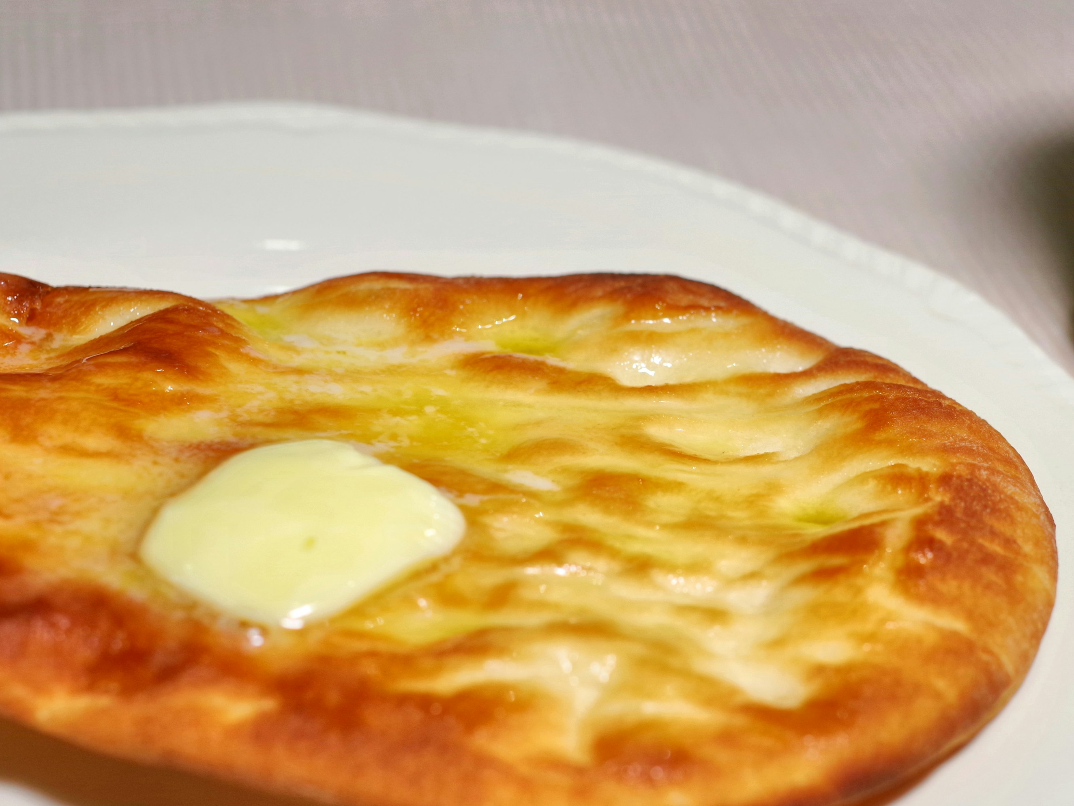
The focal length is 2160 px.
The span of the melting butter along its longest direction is 4.0 centimetres.
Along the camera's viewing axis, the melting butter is 26.9 centimetres out.
